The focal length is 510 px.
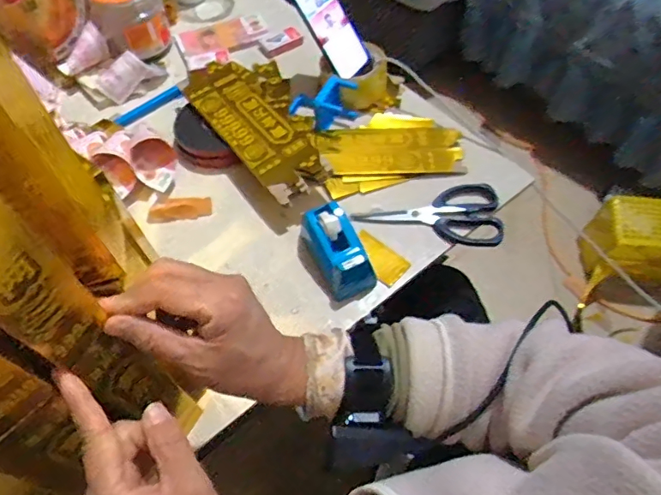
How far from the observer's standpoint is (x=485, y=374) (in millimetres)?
385

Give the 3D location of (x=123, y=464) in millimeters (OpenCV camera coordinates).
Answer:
(-125, 131, 308)

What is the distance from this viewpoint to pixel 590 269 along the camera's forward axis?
3.720ft

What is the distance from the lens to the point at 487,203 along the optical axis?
65.5 cm

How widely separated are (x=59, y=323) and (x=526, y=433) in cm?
30.5

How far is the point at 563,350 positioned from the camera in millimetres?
371

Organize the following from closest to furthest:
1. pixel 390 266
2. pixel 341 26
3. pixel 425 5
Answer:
pixel 390 266 < pixel 341 26 < pixel 425 5

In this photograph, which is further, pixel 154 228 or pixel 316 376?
pixel 154 228

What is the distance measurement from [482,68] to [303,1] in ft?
3.177

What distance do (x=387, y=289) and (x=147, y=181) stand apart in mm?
344

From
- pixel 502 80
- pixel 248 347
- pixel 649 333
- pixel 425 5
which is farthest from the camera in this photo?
pixel 502 80

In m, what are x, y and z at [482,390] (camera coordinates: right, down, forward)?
(0.116, 0.109, 0.384)

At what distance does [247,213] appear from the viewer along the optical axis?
670mm

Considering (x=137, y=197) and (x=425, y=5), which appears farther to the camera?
(x=425, y=5)

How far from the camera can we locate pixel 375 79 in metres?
0.754

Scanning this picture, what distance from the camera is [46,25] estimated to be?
77.3 centimetres

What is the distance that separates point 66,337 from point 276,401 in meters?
0.148

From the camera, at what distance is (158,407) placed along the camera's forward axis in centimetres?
33.3

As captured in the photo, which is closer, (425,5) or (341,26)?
(341,26)

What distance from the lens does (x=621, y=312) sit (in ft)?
3.699

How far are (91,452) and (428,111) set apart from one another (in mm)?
656

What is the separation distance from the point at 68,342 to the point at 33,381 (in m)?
0.027

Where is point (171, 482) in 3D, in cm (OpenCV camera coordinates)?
(-9.5, 14.2, 30.6)
